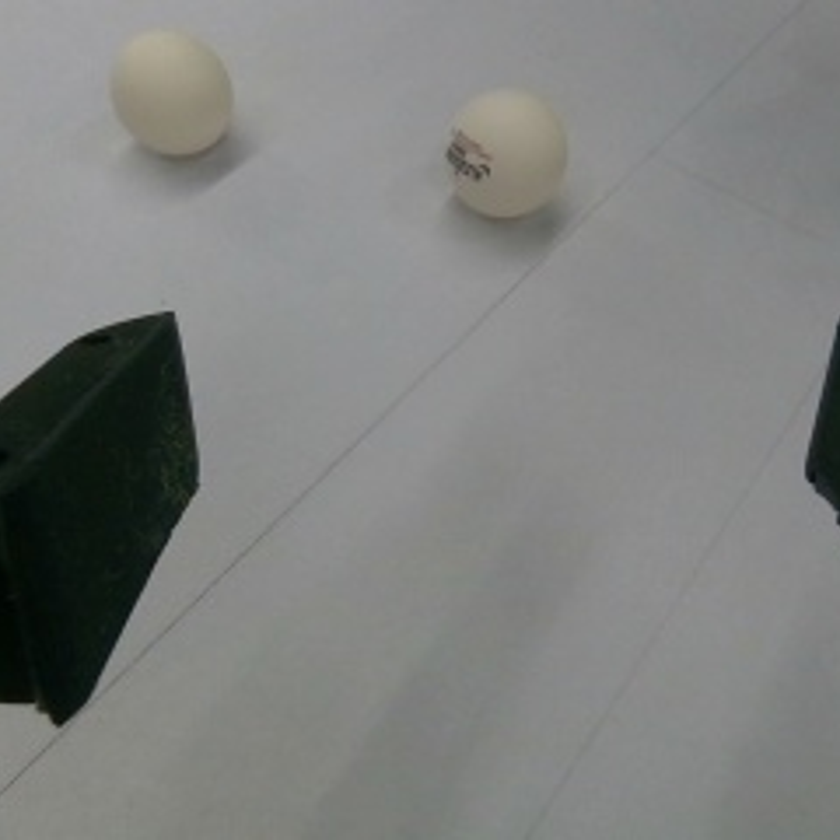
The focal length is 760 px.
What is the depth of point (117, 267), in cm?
24.0
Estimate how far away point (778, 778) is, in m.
0.17
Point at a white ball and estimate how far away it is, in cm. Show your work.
Position in the image: (169, 78)
Edges: (113, 94), (232, 94)
Size in the image = 232 - 113 = 119 px
Physical size ≈ 3.8 cm
Depth = focal length × physical size / size in the image = 760 × 3.8 / 119 = 24.3 cm
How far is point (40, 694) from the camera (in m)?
0.07
